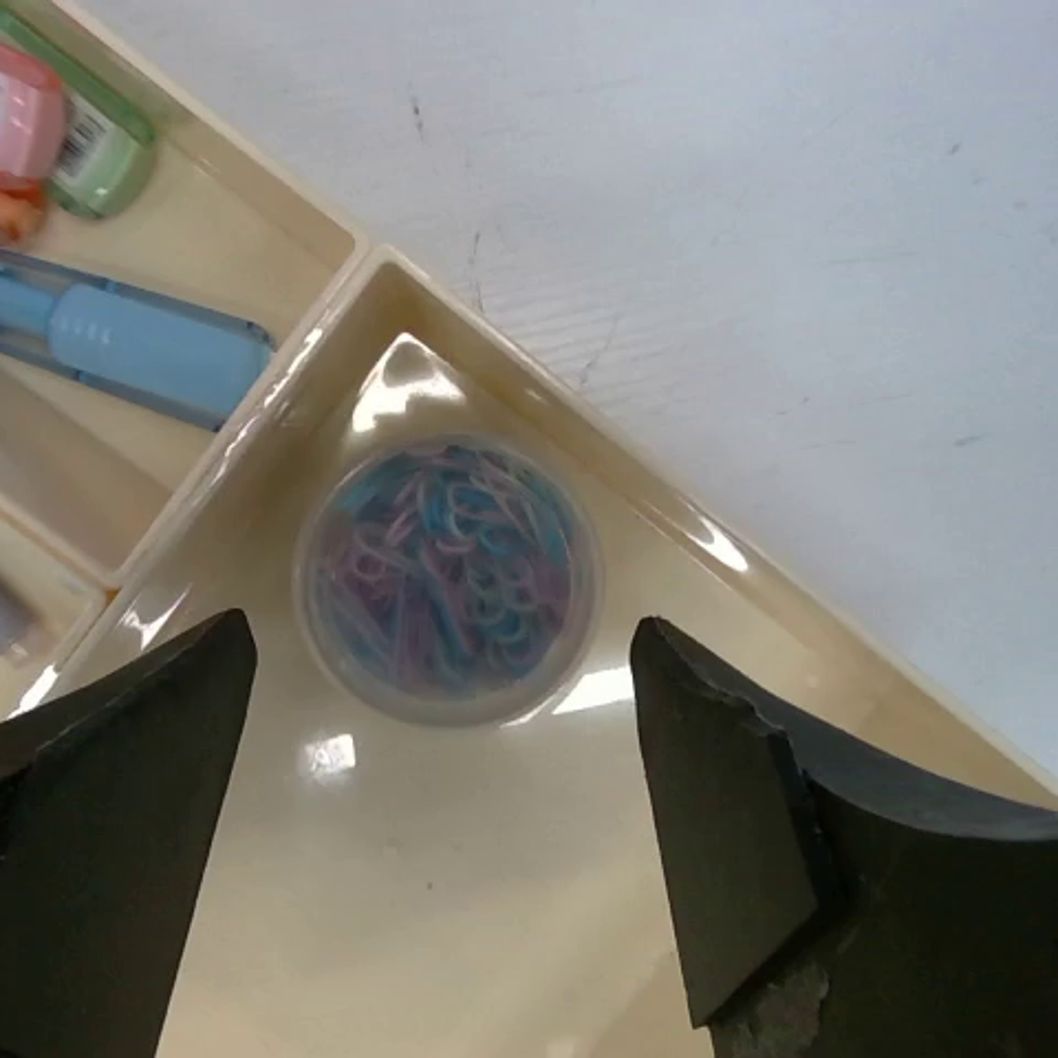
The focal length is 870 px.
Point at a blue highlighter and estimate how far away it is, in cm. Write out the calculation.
Pixel: (179, 358)
Edge pixels: (67, 374), (100, 276)
Size in the image = √((100 − 67)² + (374 − 276)²) = 103 px
Physical size ≈ 2.4 cm
Depth = focal length × physical size ÷ size in the image = 870 × 2.4 ÷ 103 = 20.3 cm
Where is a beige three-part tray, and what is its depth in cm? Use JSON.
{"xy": [424, 891], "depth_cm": 22.6}
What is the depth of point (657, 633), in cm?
13.8
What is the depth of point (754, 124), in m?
0.212
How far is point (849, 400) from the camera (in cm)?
22.1
